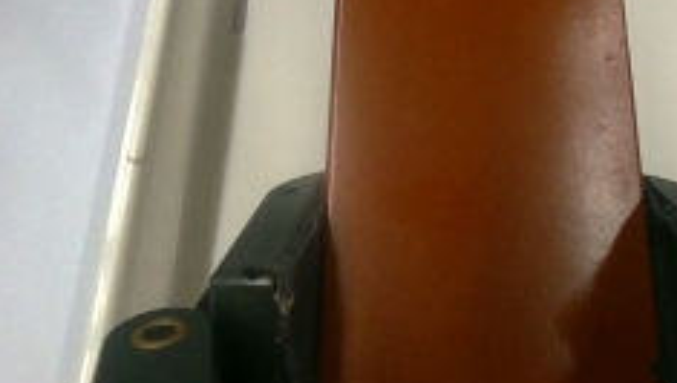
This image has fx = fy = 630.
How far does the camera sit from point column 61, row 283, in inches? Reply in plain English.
Relative to the camera, point column 61, row 283 sits at a depth of 6.9 in.
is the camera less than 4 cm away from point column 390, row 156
No
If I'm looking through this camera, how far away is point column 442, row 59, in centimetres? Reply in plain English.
From the viewpoint of this photo, point column 442, row 59 is 8.9 cm away.
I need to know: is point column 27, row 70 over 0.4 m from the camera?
No
